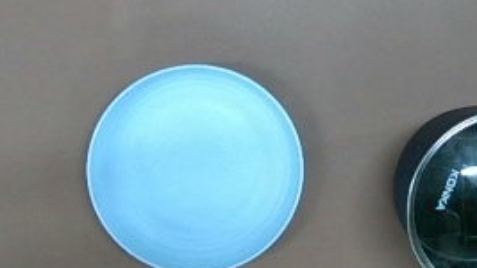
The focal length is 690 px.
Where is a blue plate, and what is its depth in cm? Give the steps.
Position in the image: (197, 170)
Opposite edges: (86, 170), (304, 170)
Size in pixels = 304 - 86 = 218 px
Actual size: about 20.2 cm
Distance = focal length * actual size / size in pixels = 690 * 20.2 / 218 = 63.9 cm
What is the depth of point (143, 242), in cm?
65.0
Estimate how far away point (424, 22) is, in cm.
65.0
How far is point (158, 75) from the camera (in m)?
0.638
